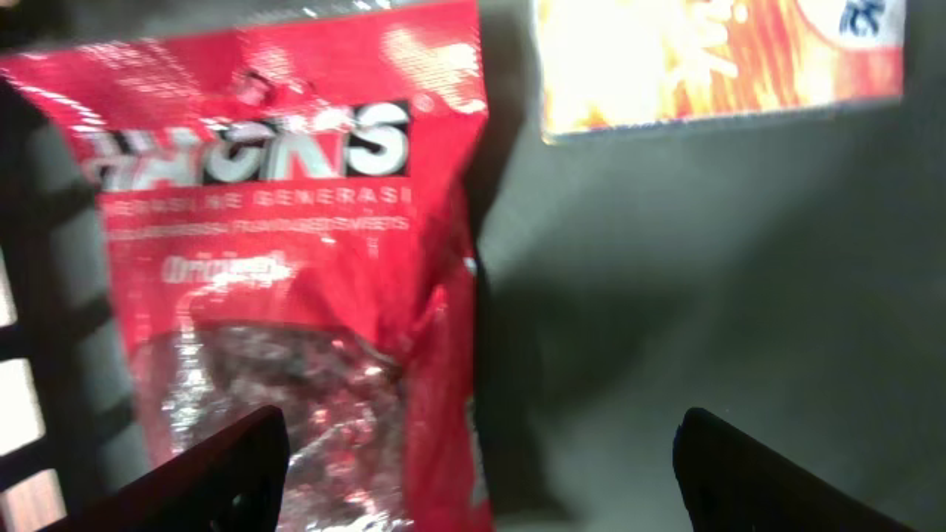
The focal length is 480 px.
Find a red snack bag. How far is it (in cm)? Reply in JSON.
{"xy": [271, 139], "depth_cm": 11.8}
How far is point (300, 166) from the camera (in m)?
0.116
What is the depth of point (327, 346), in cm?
11.5
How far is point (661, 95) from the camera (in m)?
0.101
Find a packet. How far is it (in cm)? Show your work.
Pixel: (655, 64)
Opposite edges: (543, 70), (902, 70)
Size in the image = 902 − 543 = 359 px
Physical size ≈ 7.2 cm
Depth = focal length × physical size ÷ size in the image = 480 × 7.2 ÷ 359 = 9.6 cm
